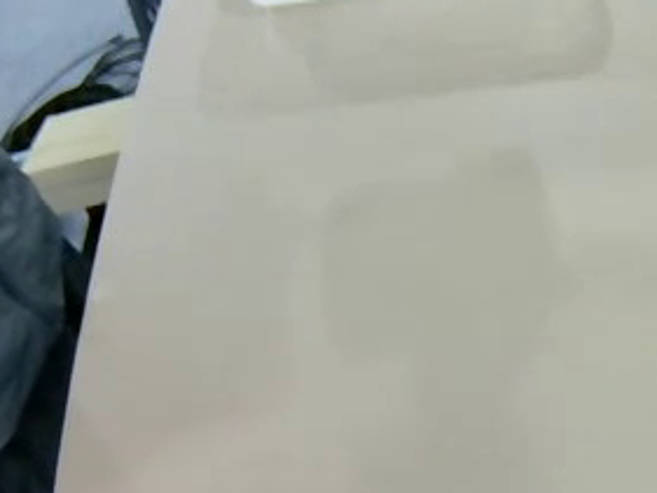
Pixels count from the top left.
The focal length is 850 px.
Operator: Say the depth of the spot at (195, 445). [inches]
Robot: Around 20.6in
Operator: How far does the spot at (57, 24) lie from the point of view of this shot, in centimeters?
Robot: Around 252.7cm
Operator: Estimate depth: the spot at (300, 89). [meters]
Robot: Around 0.682m
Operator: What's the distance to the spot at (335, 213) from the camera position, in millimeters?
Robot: Around 599mm
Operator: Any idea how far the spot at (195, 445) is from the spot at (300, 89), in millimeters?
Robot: Around 302mm
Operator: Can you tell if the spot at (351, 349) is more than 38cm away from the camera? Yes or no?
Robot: Yes
